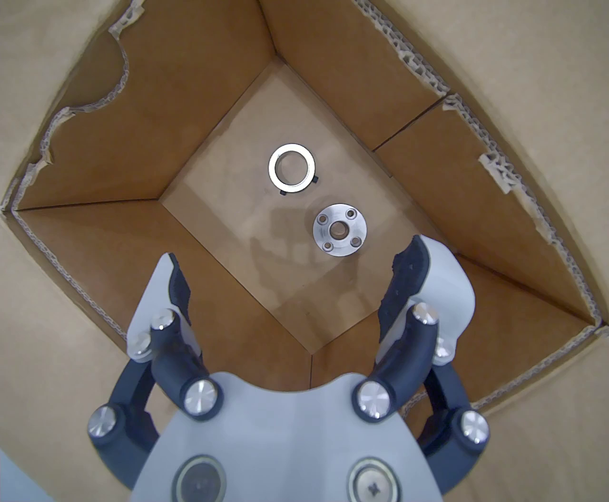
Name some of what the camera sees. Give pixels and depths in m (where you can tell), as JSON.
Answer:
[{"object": "ring", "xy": [290, 169]}, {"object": "disc", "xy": [337, 230], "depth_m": 0.250}, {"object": "box", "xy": [142, 119], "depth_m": 0.171}]

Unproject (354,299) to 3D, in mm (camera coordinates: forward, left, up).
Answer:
(275, -70, -70)

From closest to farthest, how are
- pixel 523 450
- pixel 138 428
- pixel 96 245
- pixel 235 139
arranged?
pixel 138 428 < pixel 523 450 < pixel 96 245 < pixel 235 139

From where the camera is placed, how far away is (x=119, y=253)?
0.612 ft

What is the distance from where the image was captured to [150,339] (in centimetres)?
8.0

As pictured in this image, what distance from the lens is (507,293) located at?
6.37 inches

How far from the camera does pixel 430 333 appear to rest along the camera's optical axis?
73mm

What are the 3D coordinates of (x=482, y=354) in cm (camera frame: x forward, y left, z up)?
(14.2, -12.3, -7.5)

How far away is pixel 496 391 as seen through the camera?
0.120 m

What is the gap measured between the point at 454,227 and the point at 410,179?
6.0 cm

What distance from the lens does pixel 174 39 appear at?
0.137 meters

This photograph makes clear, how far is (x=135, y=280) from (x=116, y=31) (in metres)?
0.165

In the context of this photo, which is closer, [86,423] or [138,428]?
[138,428]

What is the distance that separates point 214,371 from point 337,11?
0.797 feet

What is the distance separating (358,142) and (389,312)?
0.655 feet

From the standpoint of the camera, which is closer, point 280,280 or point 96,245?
point 96,245

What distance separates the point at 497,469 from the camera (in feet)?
0.360

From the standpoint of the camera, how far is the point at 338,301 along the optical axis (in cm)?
27.8
